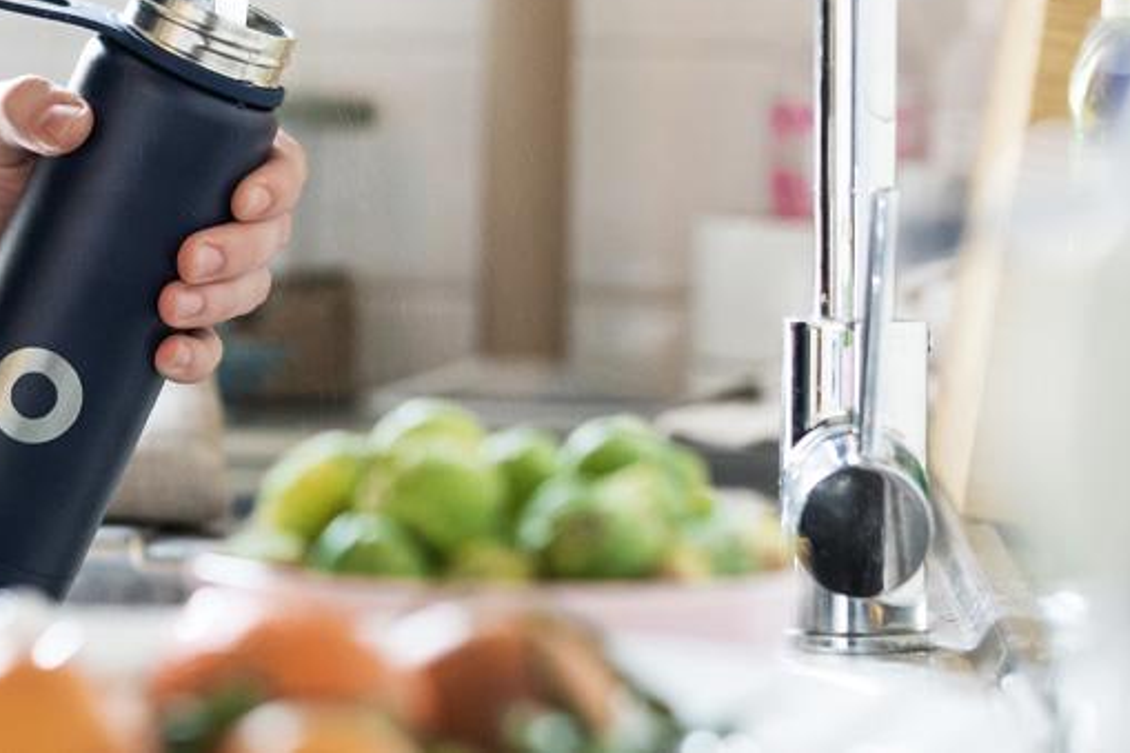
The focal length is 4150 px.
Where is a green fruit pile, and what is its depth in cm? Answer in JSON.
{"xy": [507, 507], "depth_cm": 171.5}
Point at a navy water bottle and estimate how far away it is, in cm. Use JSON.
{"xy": [78, 294], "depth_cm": 134.3}
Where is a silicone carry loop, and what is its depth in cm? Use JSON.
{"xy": [118, 38], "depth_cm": 133.3}
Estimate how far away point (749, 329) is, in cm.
244.3
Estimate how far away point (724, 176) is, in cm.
255.7
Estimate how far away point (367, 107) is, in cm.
255.7
